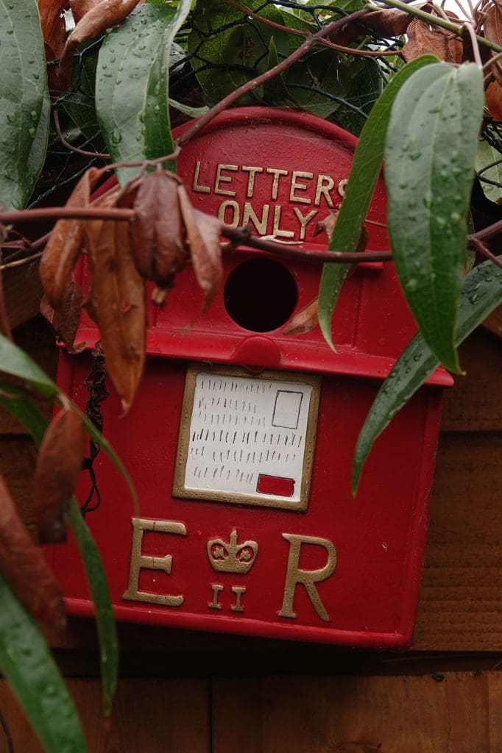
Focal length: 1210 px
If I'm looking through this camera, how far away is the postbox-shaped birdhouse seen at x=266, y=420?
55.4 cm.
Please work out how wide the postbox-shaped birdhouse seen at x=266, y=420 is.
17.3 cm.
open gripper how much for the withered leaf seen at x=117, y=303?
2.1 cm.
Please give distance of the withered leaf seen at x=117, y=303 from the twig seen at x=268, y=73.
17.0 cm.
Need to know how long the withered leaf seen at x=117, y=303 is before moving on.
7.7 cm.
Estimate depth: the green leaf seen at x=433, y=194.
42.2 cm.
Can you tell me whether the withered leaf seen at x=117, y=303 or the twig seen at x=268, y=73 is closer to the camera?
The withered leaf.
